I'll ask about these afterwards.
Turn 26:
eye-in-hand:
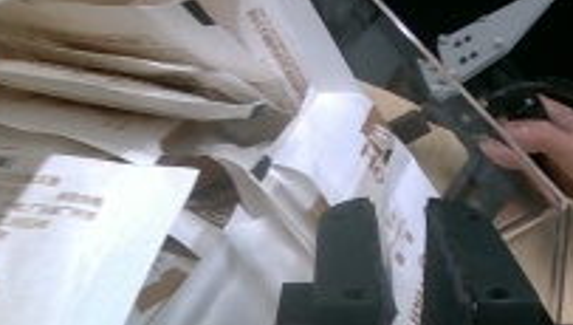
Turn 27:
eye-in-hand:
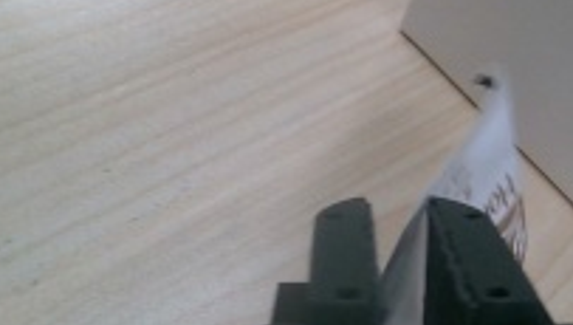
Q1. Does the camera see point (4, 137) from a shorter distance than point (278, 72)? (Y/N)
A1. Y

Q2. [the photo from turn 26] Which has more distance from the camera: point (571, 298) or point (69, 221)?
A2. Point (571, 298)

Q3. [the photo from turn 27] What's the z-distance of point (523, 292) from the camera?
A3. 2.9in

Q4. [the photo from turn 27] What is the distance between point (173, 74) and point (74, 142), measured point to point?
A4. 1.2in

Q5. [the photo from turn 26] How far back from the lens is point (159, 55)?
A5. 5.4in

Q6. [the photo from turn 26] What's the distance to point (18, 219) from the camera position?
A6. 4.0in

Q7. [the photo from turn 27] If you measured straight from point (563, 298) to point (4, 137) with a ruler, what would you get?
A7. 5.4in

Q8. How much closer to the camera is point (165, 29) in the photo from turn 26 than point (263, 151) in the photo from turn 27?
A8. 0.9in

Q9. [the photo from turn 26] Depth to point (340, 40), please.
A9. 6.4in

